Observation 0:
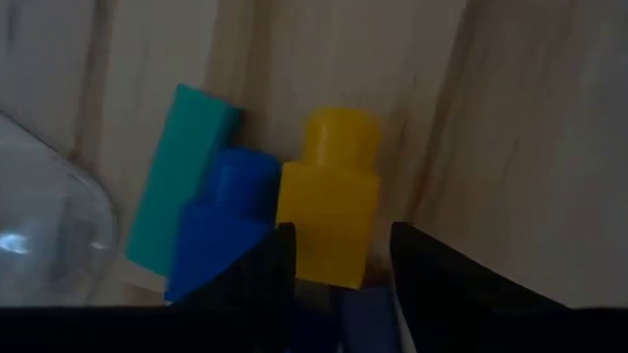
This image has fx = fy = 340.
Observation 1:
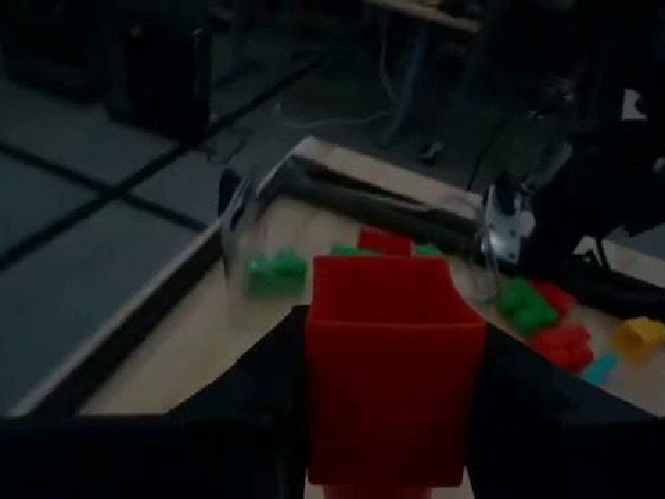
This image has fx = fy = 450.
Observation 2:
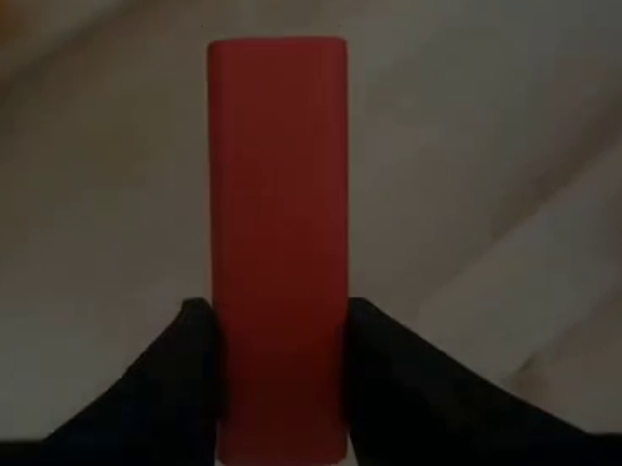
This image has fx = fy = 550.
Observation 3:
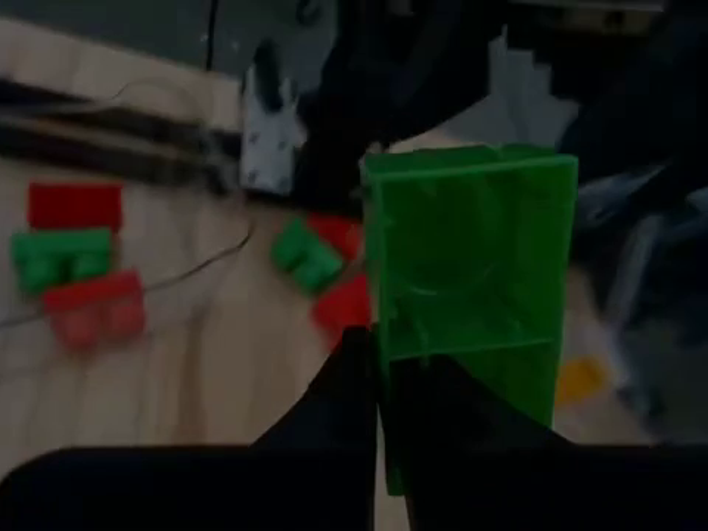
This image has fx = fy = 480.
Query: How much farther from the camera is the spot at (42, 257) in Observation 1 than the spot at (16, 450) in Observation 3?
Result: 51 inches.
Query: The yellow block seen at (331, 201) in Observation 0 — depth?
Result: ~4 inches.
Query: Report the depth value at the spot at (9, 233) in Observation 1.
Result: ~65 inches.
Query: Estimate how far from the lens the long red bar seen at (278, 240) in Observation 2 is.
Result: ~4 inches.
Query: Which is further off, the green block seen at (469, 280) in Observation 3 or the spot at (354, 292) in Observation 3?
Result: The spot at (354, 292) in Observation 3.
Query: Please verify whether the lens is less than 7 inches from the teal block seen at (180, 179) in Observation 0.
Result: Yep.
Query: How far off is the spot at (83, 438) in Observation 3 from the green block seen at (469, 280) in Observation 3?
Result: ~12 inches.
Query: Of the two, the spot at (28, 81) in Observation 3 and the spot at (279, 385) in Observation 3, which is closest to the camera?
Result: The spot at (279, 385) in Observation 3.
